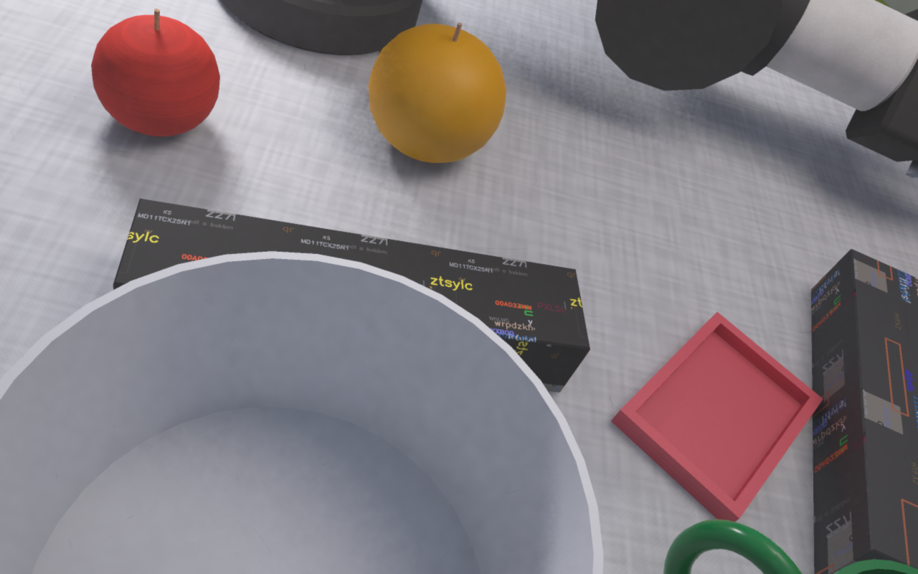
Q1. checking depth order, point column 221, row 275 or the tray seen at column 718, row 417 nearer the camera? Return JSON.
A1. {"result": "point column 221, row 275"}

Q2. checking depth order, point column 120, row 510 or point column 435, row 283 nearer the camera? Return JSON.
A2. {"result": "point column 120, row 510"}

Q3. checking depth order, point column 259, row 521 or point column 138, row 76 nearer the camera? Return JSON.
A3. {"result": "point column 259, row 521"}

